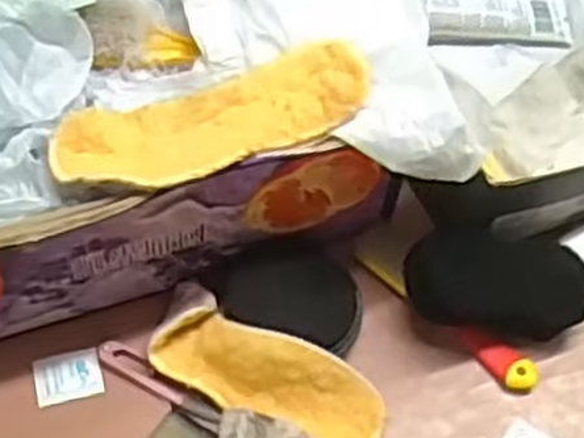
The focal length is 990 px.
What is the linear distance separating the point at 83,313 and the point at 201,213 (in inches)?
5.01

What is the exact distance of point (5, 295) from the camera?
63.5cm

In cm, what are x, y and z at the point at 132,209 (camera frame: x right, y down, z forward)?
(-9.8, -0.6, 60.1)

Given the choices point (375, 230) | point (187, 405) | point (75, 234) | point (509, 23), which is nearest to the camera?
point (75, 234)

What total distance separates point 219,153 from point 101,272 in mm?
132

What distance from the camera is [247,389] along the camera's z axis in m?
0.66

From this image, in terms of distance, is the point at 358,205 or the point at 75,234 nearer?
the point at 75,234

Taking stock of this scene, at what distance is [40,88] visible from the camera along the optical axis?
610 millimetres

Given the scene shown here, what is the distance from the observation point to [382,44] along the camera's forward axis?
63.3cm

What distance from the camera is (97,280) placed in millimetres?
665

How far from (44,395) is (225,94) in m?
0.24

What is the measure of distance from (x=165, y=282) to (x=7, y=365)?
0.12 m

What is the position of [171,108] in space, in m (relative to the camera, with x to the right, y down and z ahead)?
(-0.077, -0.071, 0.629)

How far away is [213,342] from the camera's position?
664 mm

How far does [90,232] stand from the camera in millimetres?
606

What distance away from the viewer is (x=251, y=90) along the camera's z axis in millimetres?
621

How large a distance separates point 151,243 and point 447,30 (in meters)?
0.34

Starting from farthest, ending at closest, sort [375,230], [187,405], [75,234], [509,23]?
[509,23], [375,230], [187,405], [75,234]

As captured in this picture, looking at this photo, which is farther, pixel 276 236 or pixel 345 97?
pixel 276 236

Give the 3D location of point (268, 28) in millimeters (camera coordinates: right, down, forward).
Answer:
(-15, -124, 642)

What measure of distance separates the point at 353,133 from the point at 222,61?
0.343 ft

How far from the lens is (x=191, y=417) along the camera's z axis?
65.5 cm

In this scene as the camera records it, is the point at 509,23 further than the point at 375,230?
Yes
